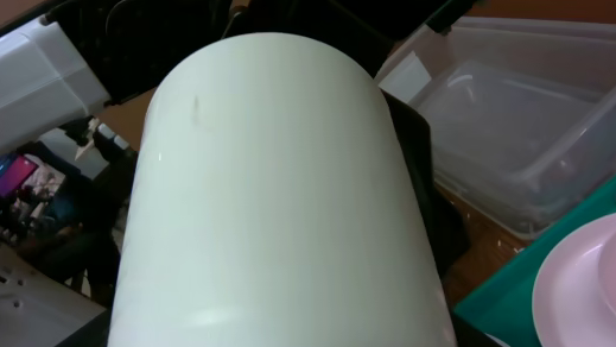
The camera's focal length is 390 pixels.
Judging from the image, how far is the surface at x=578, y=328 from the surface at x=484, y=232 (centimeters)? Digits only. 13
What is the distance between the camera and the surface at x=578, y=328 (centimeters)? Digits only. 34
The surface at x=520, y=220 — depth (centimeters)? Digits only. 43
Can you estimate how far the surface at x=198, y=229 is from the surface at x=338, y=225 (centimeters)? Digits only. 2
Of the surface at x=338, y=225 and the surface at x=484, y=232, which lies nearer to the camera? surface at x=338, y=225
